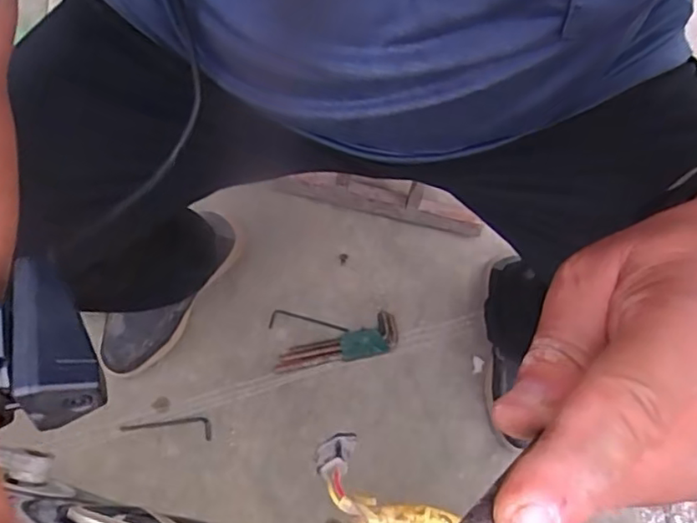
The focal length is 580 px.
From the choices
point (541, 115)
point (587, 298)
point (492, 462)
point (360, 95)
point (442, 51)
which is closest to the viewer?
point (587, 298)

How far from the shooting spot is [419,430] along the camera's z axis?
0.817 meters

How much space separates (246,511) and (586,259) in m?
0.735

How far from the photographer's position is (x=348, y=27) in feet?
0.984

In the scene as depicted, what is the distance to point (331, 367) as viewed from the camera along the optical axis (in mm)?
834

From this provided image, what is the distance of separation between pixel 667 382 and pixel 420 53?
212 millimetres

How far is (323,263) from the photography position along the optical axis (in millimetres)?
866

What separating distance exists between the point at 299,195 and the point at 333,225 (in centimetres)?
6.7

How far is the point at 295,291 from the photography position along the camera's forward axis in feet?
2.810

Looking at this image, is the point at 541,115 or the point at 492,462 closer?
the point at 541,115

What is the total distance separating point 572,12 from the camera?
0.273m

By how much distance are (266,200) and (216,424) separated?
1.091ft

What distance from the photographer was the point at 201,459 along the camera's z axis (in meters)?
0.823

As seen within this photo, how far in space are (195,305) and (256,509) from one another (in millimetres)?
295

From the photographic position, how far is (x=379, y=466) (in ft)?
2.631

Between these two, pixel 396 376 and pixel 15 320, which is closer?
pixel 15 320

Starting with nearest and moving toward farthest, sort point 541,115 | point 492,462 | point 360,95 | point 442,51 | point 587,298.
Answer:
1. point 587,298
2. point 442,51
3. point 360,95
4. point 541,115
5. point 492,462

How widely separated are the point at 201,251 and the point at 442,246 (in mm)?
347

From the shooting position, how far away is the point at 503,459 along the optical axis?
2.651 feet

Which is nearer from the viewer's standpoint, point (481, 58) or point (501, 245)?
point (481, 58)

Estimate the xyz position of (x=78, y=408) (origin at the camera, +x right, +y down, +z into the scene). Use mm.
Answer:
(-108, 59, 234)

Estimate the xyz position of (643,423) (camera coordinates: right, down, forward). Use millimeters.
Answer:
(70, 38, 138)

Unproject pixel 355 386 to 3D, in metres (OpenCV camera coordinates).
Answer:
(0.010, 0.179, 0.835)
